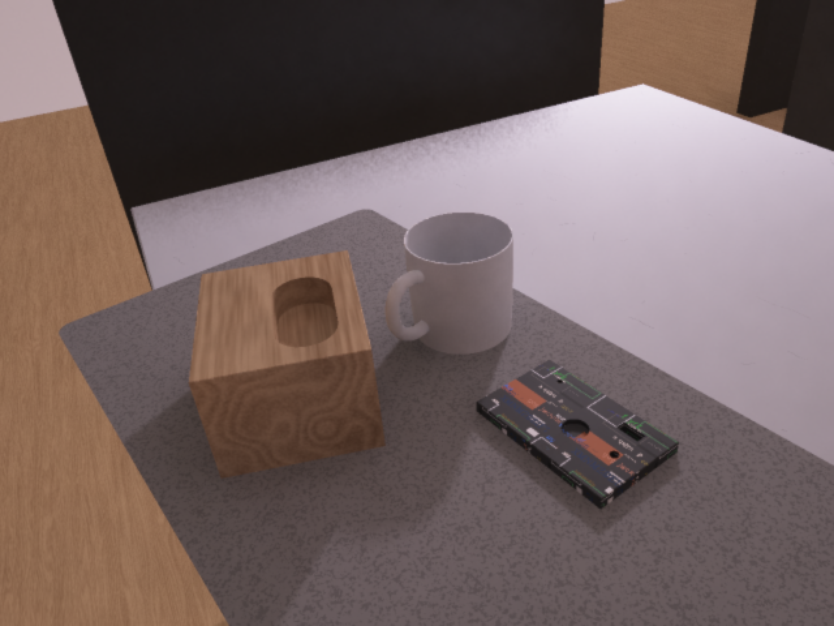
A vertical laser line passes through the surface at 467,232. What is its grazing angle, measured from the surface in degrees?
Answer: 0
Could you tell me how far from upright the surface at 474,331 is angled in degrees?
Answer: 2
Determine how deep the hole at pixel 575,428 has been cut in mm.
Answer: 4
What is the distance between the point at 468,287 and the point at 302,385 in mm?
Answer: 140
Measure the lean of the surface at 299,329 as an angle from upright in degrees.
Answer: 90
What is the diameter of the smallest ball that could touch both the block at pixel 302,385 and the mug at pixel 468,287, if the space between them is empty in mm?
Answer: 17
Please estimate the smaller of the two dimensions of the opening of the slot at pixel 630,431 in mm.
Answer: 7
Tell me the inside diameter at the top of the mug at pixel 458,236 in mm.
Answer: 76
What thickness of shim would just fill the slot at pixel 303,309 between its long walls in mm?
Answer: 40
